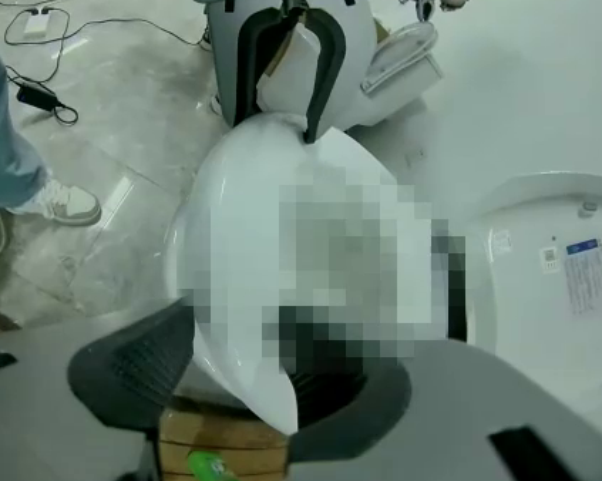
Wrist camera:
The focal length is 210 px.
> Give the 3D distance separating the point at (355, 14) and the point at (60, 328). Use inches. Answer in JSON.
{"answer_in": 27.4}
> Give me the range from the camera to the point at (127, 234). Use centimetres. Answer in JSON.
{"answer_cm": 44.9}
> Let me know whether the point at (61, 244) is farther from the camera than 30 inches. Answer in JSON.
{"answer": false}
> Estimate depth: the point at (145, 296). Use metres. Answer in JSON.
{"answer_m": 0.459}
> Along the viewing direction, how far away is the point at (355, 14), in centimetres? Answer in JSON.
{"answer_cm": 8.9}
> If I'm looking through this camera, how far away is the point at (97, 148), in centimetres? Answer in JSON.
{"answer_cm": 40.5}
